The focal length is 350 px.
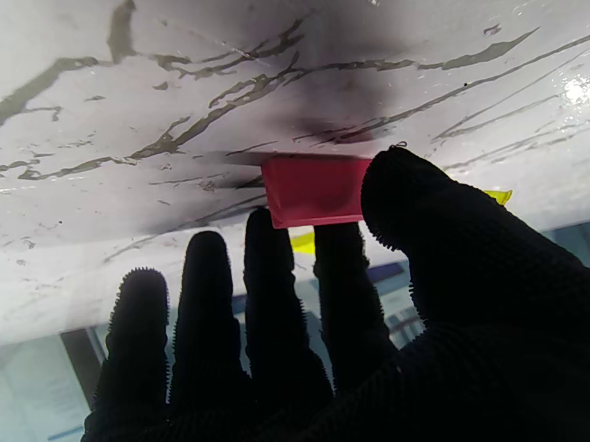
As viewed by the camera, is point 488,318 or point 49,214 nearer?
point 488,318

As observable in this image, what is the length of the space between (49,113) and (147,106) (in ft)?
0.055

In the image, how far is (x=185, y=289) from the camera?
0.405 ft

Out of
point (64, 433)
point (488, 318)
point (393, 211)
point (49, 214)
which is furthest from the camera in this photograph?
point (64, 433)

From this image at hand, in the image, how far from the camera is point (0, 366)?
0.524 m

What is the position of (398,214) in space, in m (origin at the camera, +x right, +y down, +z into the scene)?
(0.023, -0.002, 0.077)

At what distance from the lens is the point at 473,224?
0.065 metres

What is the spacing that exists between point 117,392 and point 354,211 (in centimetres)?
9.1

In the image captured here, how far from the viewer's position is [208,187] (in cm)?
11.3

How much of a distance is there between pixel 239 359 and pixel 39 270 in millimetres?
109

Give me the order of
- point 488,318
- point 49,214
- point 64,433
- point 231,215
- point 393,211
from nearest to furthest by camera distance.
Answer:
point 488,318
point 393,211
point 49,214
point 231,215
point 64,433

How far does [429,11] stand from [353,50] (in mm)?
15

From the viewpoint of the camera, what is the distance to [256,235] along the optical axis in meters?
0.133

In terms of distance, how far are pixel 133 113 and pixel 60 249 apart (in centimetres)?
9.6

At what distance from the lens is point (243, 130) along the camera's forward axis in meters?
0.085

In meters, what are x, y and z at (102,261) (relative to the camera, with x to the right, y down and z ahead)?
(-0.091, 0.019, 0.169)

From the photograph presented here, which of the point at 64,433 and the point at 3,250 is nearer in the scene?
the point at 3,250

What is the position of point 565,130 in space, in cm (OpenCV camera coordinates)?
(10.7, -3.6, 13.3)

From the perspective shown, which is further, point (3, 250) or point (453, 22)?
point (3, 250)

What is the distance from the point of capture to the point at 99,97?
0.064 metres

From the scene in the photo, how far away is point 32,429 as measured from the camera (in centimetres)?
50.3

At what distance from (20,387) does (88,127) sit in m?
0.629

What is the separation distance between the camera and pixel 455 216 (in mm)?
68
